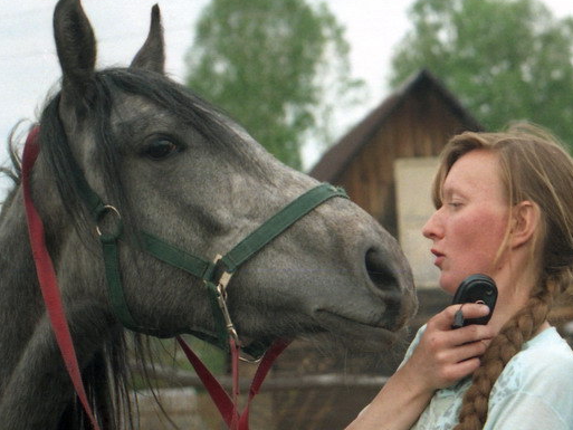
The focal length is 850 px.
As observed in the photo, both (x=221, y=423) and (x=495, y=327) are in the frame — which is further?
(x=221, y=423)

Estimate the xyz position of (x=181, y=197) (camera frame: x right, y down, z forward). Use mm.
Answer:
(-264, -45, 2131)

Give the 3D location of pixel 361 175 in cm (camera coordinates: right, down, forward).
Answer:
(140, -73, 1589)

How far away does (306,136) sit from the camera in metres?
26.5

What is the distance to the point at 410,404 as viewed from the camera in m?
1.63

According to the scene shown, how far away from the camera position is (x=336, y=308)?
196 centimetres

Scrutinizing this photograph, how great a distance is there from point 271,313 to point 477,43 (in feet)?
94.9

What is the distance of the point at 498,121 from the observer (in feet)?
91.4

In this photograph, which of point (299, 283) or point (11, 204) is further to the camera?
point (11, 204)

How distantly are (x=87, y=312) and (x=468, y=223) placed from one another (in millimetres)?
1049

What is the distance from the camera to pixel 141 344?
8.37ft

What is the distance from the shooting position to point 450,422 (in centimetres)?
158

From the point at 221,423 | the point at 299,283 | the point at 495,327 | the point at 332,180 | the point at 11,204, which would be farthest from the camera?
the point at 332,180

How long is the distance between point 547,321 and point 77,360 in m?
1.23

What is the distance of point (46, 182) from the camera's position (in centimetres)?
226

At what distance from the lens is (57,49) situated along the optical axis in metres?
2.13

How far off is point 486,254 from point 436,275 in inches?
537

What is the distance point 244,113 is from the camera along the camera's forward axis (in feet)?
81.4

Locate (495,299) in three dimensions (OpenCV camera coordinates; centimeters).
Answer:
(39, 16, 158)

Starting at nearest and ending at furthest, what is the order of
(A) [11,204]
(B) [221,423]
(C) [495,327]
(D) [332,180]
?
(C) [495,327] → (A) [11,204] → (B) [221,423] → (D) [332,180]

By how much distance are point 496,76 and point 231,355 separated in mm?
27675

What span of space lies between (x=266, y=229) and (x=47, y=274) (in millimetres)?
582
